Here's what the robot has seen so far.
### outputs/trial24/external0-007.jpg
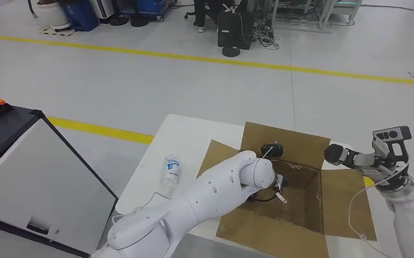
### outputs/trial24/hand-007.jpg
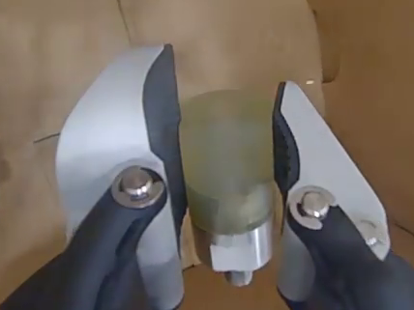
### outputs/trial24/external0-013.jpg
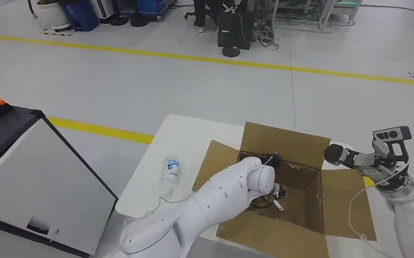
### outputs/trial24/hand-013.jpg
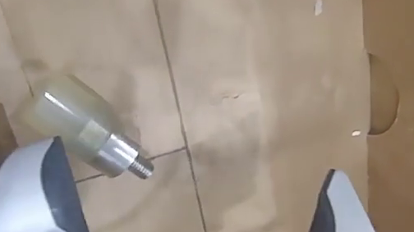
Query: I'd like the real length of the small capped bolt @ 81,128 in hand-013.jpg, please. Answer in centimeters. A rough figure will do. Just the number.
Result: 6
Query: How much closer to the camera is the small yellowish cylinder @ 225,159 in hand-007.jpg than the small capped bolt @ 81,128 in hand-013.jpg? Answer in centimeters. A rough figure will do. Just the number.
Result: 6
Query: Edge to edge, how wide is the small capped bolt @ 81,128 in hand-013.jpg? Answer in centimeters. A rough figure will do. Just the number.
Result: 3
